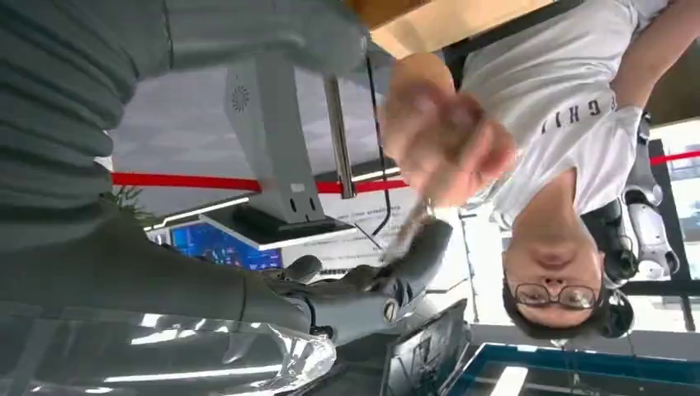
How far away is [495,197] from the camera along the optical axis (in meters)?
0.739

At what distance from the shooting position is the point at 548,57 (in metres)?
0.714

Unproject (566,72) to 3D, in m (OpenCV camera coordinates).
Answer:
(0.436, -0.259, 0.714)

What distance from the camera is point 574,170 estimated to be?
746 millimetres

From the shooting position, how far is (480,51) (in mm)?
777

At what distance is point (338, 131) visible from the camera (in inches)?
61.18

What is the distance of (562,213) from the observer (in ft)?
2.288

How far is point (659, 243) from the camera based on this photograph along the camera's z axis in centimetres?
134.2

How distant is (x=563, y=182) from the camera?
727 millimetres

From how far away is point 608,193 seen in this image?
0.766 metres
